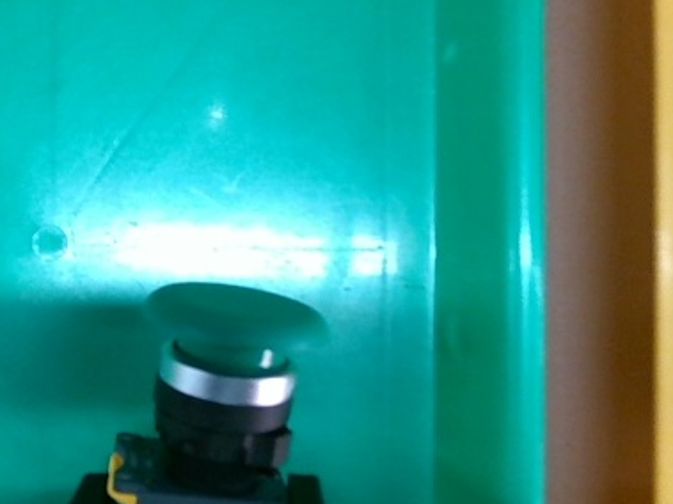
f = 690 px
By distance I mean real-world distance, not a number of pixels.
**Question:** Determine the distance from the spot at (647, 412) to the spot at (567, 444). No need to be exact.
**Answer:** 2 centimeters.

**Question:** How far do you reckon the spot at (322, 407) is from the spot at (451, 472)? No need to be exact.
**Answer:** 4 centimeters.

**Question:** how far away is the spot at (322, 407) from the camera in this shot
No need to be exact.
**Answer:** 19 centimeters.

